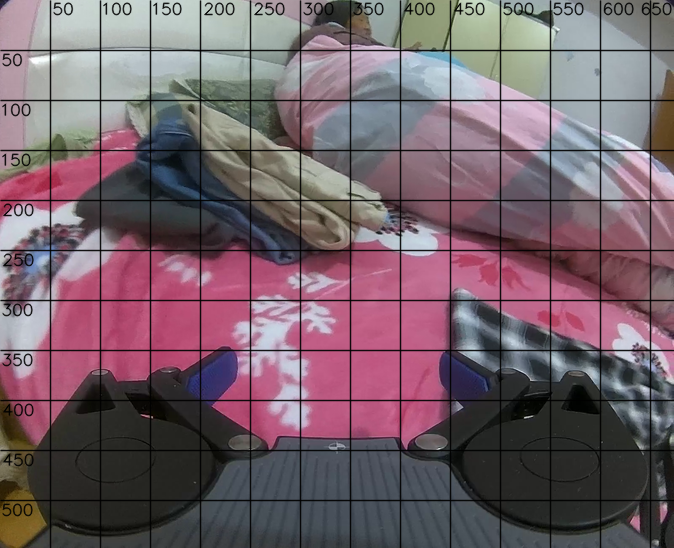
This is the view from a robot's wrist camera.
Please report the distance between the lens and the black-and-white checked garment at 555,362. 28.4 cm.
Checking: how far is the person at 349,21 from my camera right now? 85.7 cm.
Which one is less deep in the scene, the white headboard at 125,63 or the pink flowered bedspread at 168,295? The pink flowered bedspread.
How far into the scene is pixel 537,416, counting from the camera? 6.4 cm.
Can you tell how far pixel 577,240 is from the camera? 47.5 cm.
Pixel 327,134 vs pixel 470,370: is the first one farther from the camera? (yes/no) Yes.
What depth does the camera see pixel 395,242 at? 44.9 cm.
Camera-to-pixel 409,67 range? 46.2 cm.
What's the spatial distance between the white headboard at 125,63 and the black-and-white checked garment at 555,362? 91.5 cm.
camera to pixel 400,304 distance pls 31.9 cm.
